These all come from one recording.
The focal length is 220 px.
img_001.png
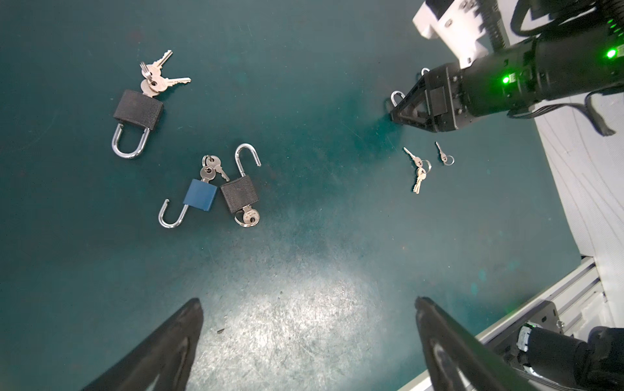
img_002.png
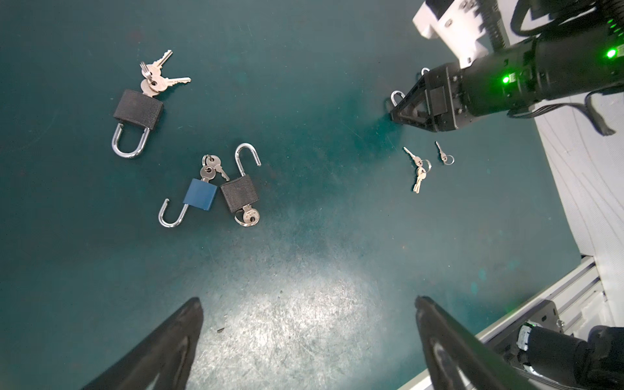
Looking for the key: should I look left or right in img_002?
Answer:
Left.
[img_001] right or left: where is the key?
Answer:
Left.
